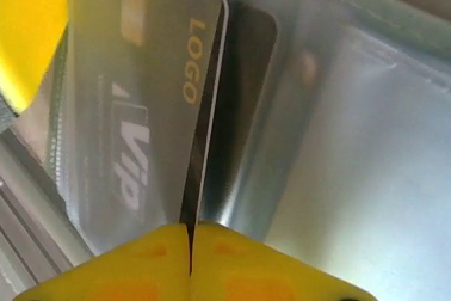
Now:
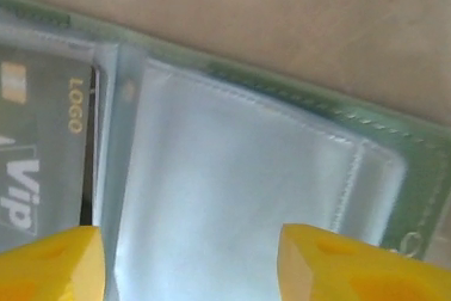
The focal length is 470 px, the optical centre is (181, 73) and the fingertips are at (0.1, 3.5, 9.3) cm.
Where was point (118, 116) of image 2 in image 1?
[282, 99]
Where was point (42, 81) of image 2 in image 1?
[161, 21]
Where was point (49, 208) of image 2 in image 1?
[154, 193]
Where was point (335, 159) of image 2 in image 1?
out of view
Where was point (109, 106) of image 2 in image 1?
[270, 82]
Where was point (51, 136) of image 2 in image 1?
[164, 100]
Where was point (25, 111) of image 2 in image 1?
[141, 58]
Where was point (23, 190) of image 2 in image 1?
[133, 161]
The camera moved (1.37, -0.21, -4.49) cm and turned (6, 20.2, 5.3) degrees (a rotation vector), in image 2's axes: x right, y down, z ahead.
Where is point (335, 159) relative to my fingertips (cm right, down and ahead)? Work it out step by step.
Match in image 1: out of view, so can't triangulate
Depth ≈ 10.1 cm
Right of the camera = (x - centre x) * depth / focal length = (335 - 181) * 10.1 / 470 = 3.3 cm
Down from the camera = (y - centre y) * depth / focal length = (159 - 73) * 10.1 / 470 = 1.8 cm
Offset = (right, down, depth) - fingertips = (3.3, 1.8, 10.1) - (0.1, 3.5, 9.3) = (3.2, -1.7, 0.8) cm
If I closed now, would that point be between the fingertips? maybe
